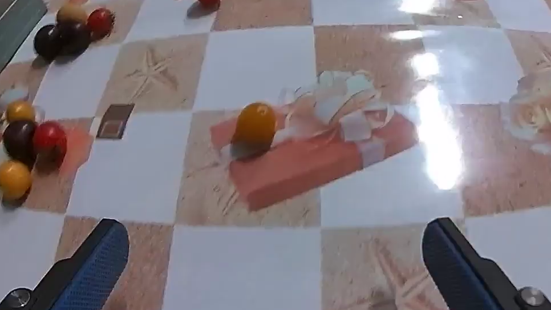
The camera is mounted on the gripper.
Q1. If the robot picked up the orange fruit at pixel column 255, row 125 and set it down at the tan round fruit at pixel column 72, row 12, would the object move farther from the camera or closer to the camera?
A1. farther

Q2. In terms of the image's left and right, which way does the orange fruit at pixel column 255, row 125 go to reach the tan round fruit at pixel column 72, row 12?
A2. left

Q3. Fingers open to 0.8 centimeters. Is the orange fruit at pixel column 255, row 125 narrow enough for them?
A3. No

